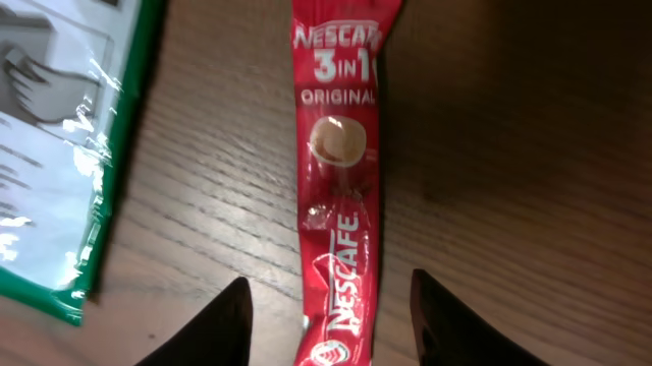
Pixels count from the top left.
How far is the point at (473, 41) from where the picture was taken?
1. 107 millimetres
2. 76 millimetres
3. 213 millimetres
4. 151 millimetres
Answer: 1
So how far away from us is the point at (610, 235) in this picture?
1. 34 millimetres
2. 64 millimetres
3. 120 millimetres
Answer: 3
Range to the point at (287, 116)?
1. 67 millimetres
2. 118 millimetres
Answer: 2
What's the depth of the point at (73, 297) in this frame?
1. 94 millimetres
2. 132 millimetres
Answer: 2
